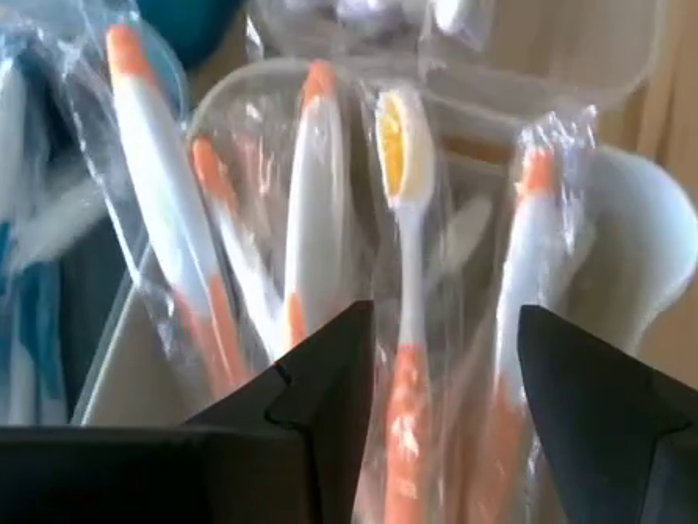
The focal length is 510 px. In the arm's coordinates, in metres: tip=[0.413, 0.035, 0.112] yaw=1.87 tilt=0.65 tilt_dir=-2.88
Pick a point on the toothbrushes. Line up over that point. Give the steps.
Toothbrushes: pixel (412, 277)
Going straight down, the gripper lands at: (440, 345)
Offset right in the picture ≈ -0.008 m
Offset up in the picture ≈ 0.016 m
Picture right, in the arm's axes = (cos(yaw), sin(yaw)) = (cos(1.87), sin(1.87)) = (-0.295, 0.956)
Picture up, in the arm's axes = (-sin(yaw), cos(yaw)) = (-0.956, -0.295)
Move = offset right · picture right + offset up · picture up = -0.008 · (-0.295, 0.956) + 0.016 · (-0.956, -0.295) = (-0.013, -0.012) m
Goal = tip + move = (0.413, 0.035) + (-0.013, -0.012) = (0.400, 0.023) m
Length of the move = √((-0.013)² + (-0.012)²) = 0.018 m
Lined up before moving (within 0.02 m)? 0.018 < 0.02, so yes
